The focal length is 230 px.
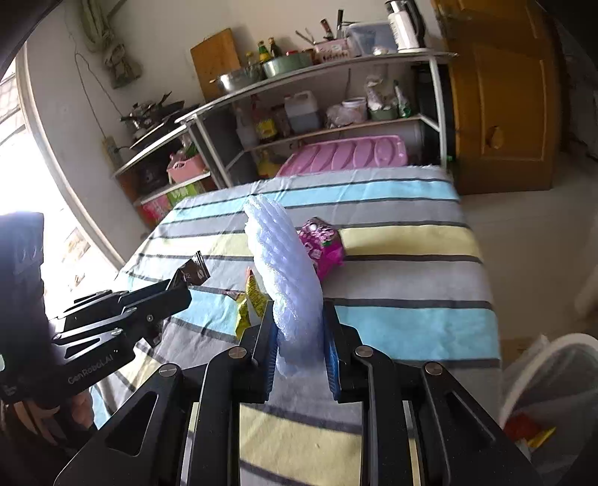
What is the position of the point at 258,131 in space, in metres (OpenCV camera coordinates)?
(-0.202, -0.634, 1.095)

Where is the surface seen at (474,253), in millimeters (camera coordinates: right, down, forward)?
(174, 2, 178)

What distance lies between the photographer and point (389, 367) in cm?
6.8

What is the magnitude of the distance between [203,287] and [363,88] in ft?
4.06

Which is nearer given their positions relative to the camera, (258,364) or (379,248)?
(258,364)

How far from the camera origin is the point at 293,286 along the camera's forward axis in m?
0.11

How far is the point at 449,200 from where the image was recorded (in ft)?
0.79

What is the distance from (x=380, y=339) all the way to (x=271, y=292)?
97 mm

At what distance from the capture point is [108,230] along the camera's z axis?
1.04 metres

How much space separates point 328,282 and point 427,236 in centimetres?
11.5

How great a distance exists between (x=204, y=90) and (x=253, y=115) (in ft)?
1.37

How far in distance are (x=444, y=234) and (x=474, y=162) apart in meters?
1.02

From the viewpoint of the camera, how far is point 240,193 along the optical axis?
16.88 inches

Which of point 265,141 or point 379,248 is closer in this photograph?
point 379,248

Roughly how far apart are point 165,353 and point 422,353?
0.25 m

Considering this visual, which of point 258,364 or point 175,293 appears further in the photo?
point 175,293

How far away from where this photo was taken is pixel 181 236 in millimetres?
387

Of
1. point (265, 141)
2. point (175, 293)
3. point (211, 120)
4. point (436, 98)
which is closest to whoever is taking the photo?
point (175, 293)

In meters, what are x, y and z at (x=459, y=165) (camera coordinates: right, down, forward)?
(0.781, -0.416, 0.849)

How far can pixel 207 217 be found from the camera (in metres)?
0.40

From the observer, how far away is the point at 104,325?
9.4cm

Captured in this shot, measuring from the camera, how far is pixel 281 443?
119 mm

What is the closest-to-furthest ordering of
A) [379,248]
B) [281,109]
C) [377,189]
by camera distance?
[379,248]
[377,189]
[281,109]
